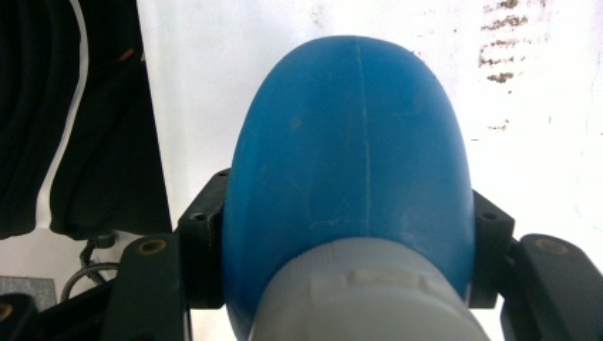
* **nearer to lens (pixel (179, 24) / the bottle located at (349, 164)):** The bottle located at (349, 164).
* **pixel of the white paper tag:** White paper tag not visible.
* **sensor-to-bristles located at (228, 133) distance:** Can't see any bristles.
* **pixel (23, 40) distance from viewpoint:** 25.4 cm.
